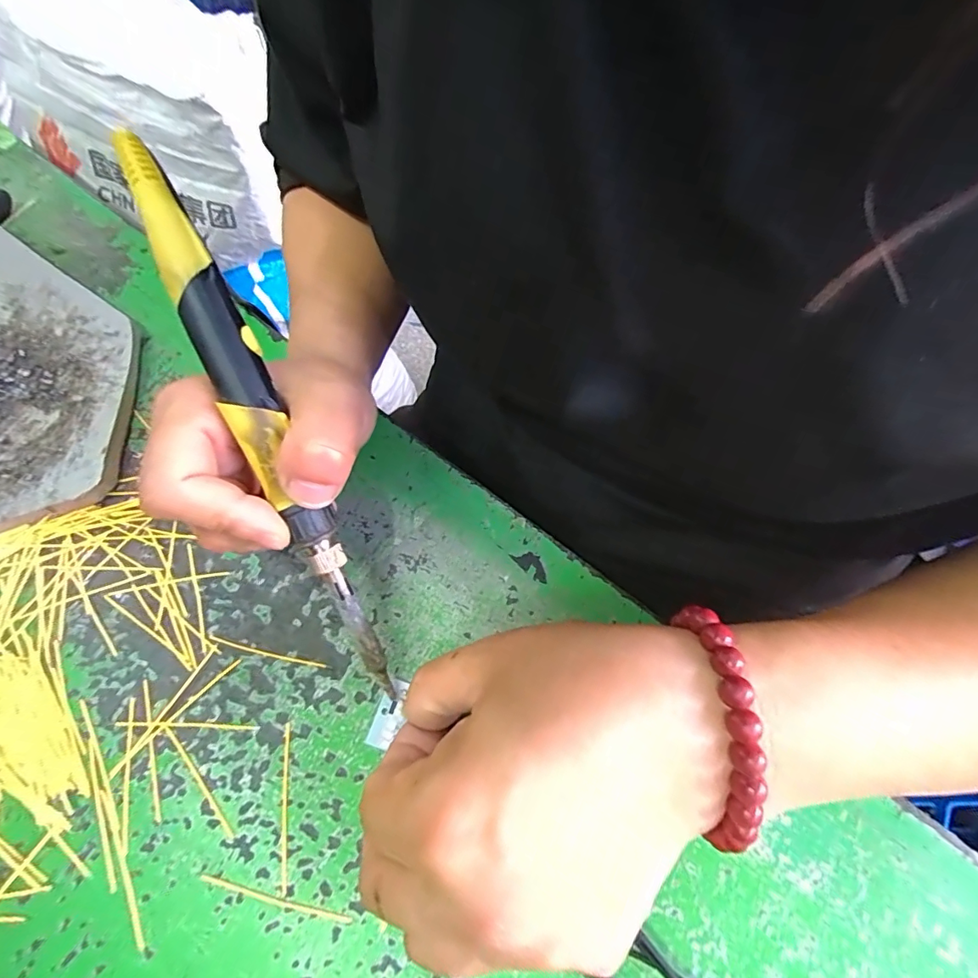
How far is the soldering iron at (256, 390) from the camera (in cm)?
17.3
